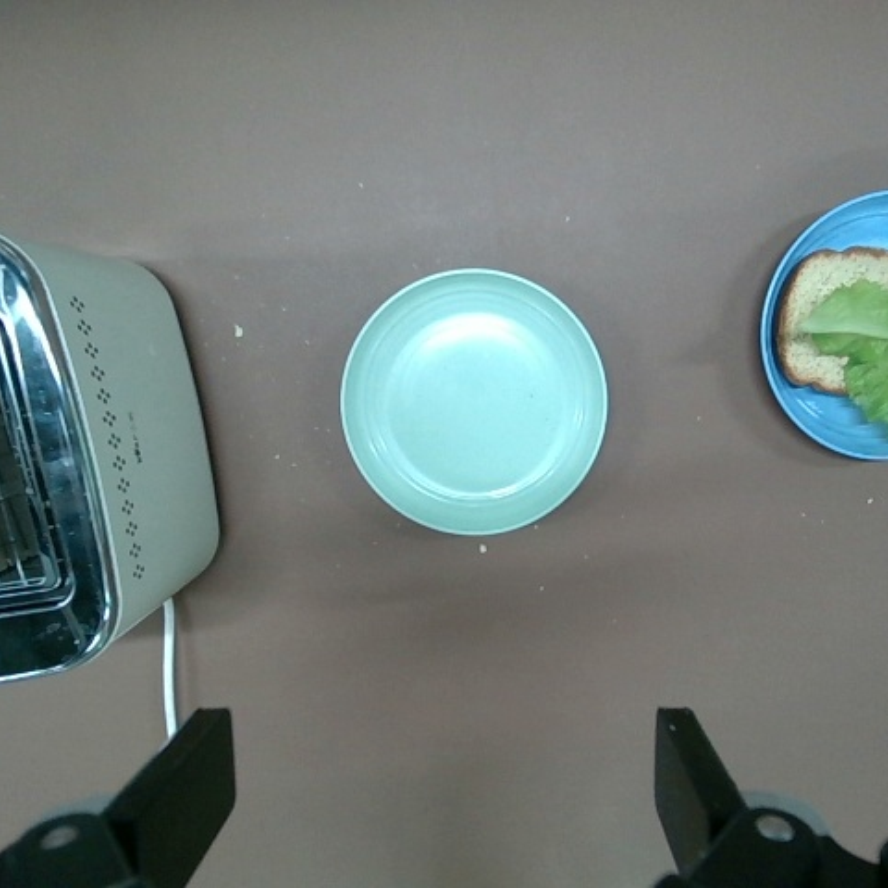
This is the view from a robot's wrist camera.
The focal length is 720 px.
**Question:** Left of the end effector or right of it, where's the toaster?
**Answer:** Left

**Question:** The toaster: how far above or below the gripper axis, as the wrist camera sees it? Report lengths in cm.
**Answer:** Up by 6.0 centimeters

**Question:** How far is the toaster in front of your fingers, counting only the direction they point? Report lengths in cm.
**Answer:** 21.7 centimeters

